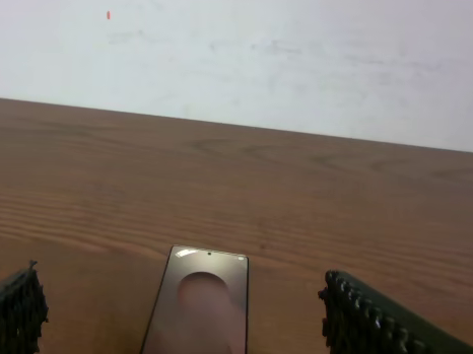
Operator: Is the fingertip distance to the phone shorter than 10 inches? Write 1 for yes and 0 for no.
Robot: 1
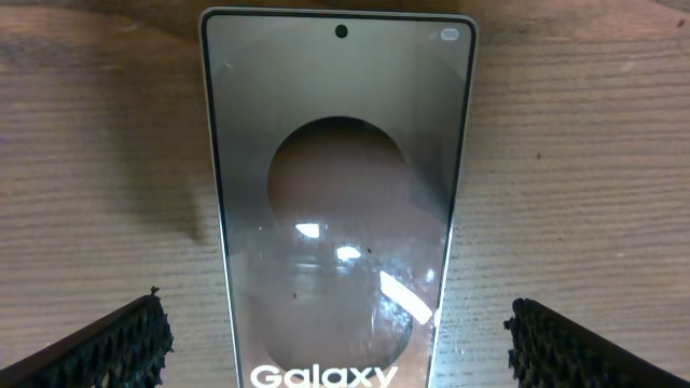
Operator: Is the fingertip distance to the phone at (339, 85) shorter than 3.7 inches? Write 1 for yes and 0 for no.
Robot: 1
